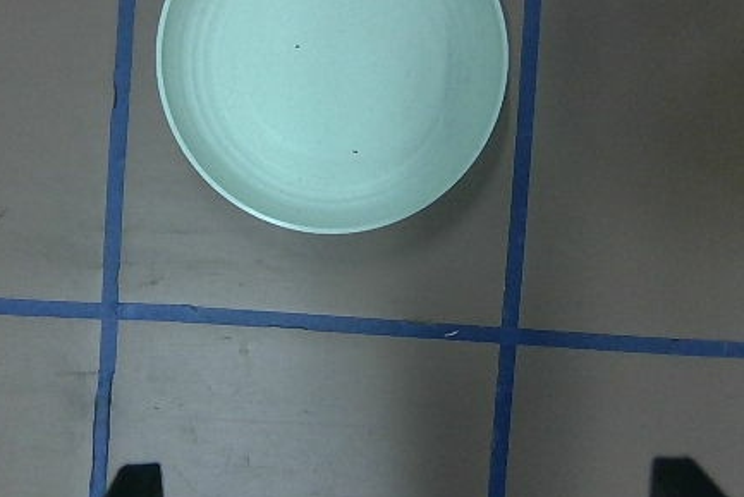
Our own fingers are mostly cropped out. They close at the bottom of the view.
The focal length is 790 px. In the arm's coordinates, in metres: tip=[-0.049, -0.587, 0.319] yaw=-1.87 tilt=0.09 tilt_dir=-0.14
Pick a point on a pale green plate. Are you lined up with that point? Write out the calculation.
Pale green plate: pixel (332, 40)
Where the gripper would land: (368, 280)
Gap right in the image ≈ -0.020 m
Gap up in the image ≈ 0.143 m
Image right, in the arm's axes = (cos(yaw), sin(yaw)) = (cos(-1.87), sin(-1.87)) = (-0.295, -0.956)
Image up, in the arm's axes = (-sin(yaw), cos(yaw)) = (0.956, -0.295)
Move = gap right × image right + gap up × image up = -0.020 × (-0.295, -0.956) + 0.143 × (0.956, -0.295) = (0.143, -0.023) m
Goal = tip + move = (-0.049, -0.587) + (0.143, -0.023) = (0.094, -0.610) m
Length of the move = √(0.143² + (-0.023)²) = 0.145 m
Lined up (within 0.02 m)? 0.145 ≥ 0.02, so no
